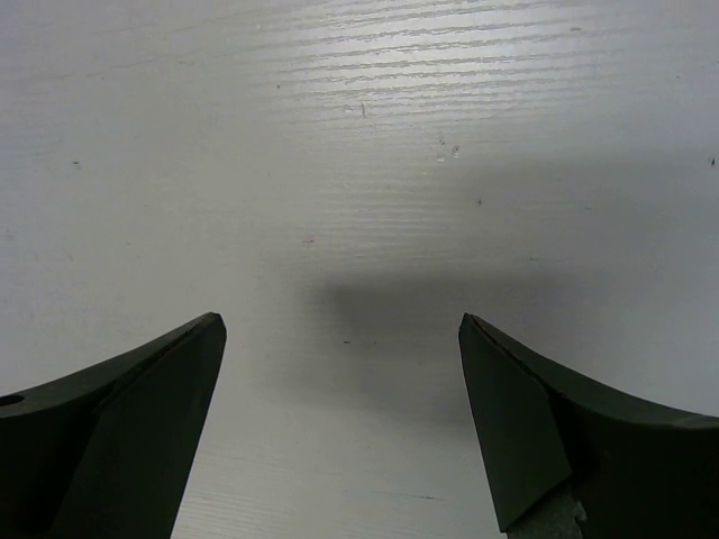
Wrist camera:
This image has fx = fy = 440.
Question: the depth at pixel 464,485? Answer in a sentence.
Answer: The camera's distance to pixel 464,485 comes out to 22.5 cm.

Question: camera distance: pixel 666,152 less than pixel 442,414? Answer yes or no.
Answer: yes

Question: What's the camera's distance to pixel 652,108? Answer in a sentence.
Answer: In this image, the depth of pixel 652,108 is roughly 15.4 cm.

Question: Compute the depth of pixel 154,272 in camera coordinates. Answer in a sentence.
Answer: The image puts pixel 154,272 at a depth of 23.0 cm.

Question: Say the depth of pixel 653,53. Answer in a sentence.
Answer: The range from the camera to pixel 653,53 is 14.9 cm.

Question: How far is pixel 522,457 from where the picture was taken? Answer in a sentence.
Answer: The distance from the camera to pixel 522,457 is 9.5 cm.

Question: Compute the norm of the vector from pixel 522,457 to pixel 154,272. Answer in a sentence.
Answer: As the crow flies, pixel 522,457 to pixel 154,272 is 20.1 cm.

